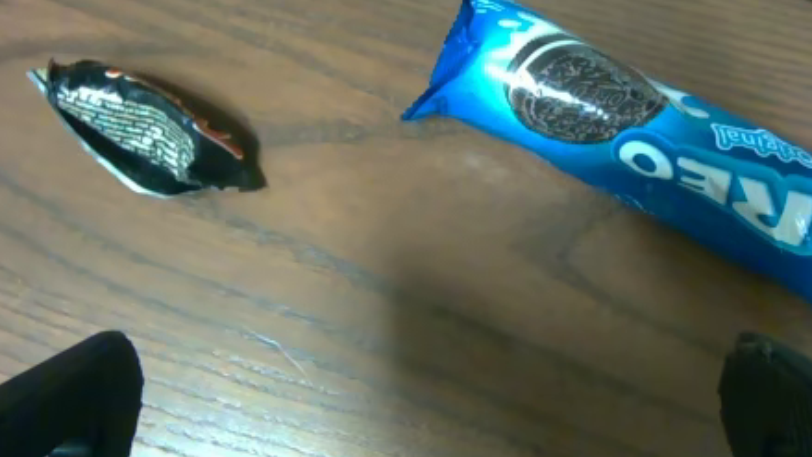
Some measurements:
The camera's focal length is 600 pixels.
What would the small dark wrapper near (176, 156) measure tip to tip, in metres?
roughly 0.077 metres

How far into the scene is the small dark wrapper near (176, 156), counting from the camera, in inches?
roughly 7.4 inches

